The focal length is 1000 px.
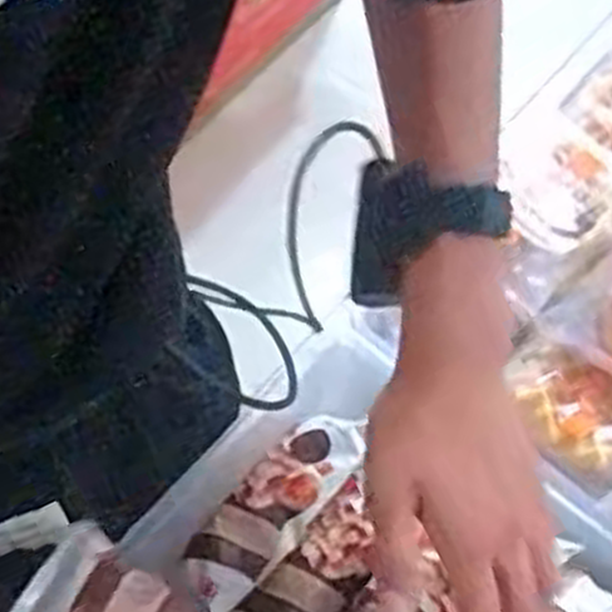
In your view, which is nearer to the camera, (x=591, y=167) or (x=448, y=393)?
(x=448, y=393)

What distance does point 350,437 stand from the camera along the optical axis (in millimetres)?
603

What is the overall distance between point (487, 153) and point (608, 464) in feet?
0.737

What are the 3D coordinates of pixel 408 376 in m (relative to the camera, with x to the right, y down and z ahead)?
(0.046, 0.032, 0.455)

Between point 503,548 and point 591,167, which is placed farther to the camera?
point 591,167

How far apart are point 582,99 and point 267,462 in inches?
12.66

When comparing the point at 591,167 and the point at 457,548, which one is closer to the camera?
the point at 457,548

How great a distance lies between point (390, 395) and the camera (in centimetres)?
45.8

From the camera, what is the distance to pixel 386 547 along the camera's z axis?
1.471 ft

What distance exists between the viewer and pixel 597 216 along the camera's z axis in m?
0.620

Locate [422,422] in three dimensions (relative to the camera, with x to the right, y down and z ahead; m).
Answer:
(0.051, 0.052, 0.446)

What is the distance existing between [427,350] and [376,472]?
0.195 feet

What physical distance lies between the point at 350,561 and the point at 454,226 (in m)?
0.235

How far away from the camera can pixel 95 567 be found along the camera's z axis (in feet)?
1.474

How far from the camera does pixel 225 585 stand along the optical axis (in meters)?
0.566

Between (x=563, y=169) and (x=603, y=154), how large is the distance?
0.090 ft

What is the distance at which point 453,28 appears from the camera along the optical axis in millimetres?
440

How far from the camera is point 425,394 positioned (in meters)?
0.448

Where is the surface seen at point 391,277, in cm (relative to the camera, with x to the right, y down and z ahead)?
(4.0, -1.3, 48.1)

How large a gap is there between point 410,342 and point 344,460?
16.4cm

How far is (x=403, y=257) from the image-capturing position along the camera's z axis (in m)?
0.469
